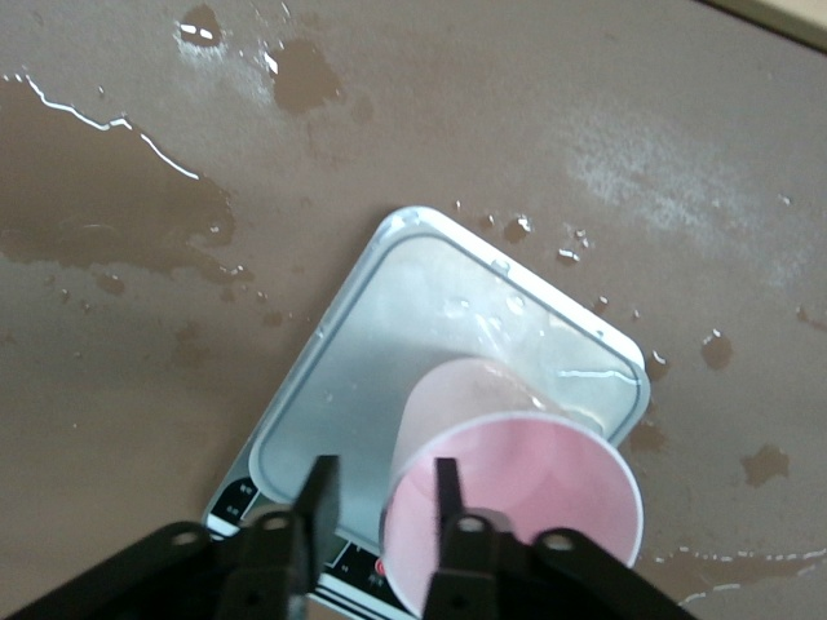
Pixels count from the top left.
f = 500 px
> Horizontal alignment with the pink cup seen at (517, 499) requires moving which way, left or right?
right
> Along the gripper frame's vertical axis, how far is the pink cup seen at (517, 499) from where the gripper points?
2.1 cm down
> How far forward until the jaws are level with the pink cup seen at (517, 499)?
4.9 cm
